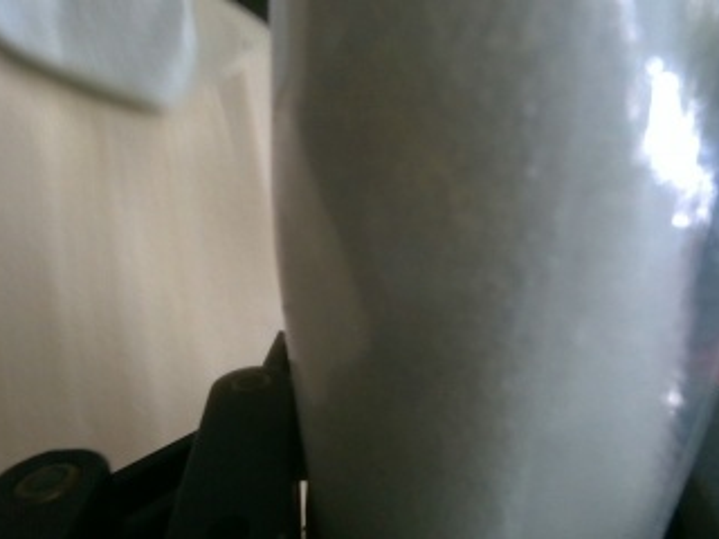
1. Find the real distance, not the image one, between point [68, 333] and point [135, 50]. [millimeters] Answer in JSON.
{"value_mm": 113}
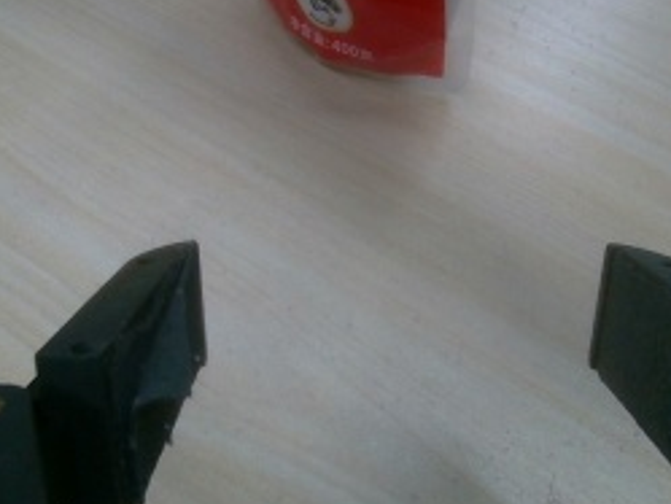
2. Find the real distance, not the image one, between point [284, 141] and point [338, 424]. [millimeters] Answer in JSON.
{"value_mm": 90}
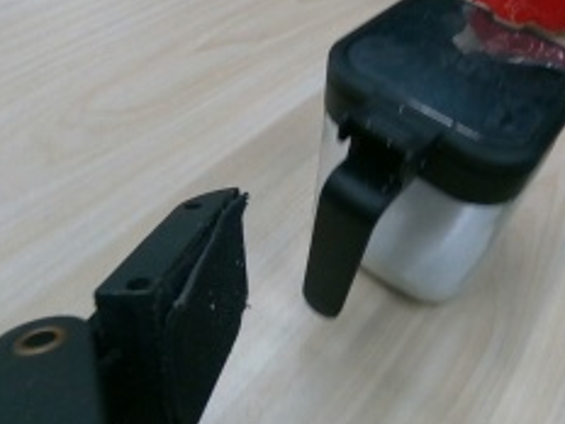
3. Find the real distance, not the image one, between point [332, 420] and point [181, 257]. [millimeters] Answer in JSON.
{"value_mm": 123}
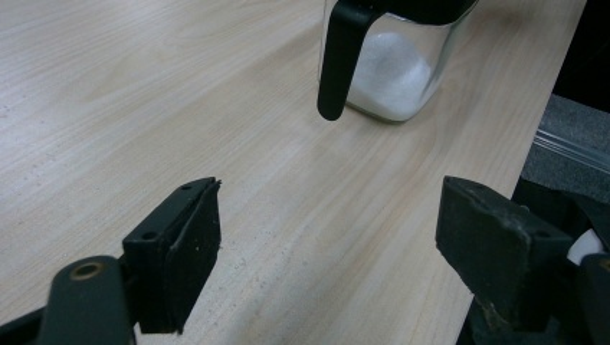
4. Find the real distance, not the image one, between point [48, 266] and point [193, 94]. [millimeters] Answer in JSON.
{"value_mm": 124}
